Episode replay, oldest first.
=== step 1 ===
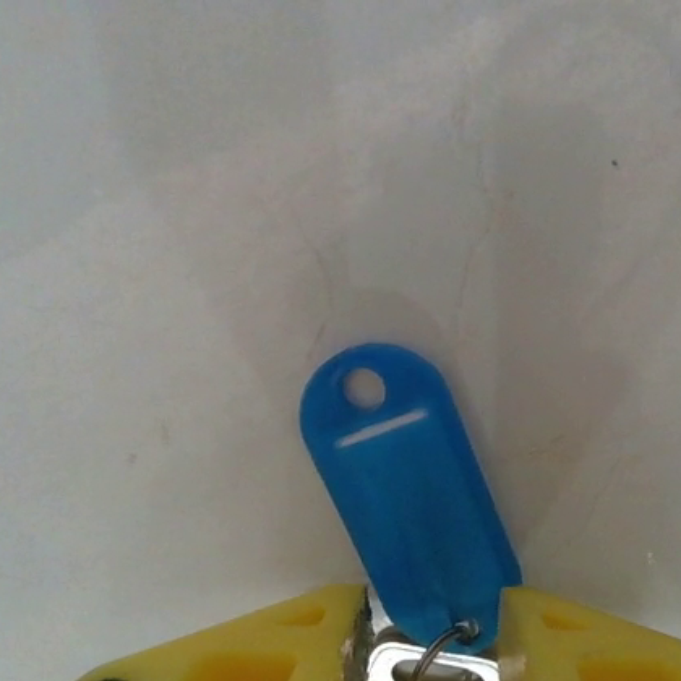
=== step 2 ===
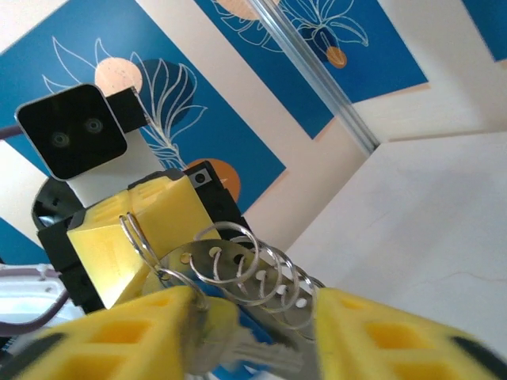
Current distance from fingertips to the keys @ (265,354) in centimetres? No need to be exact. 2
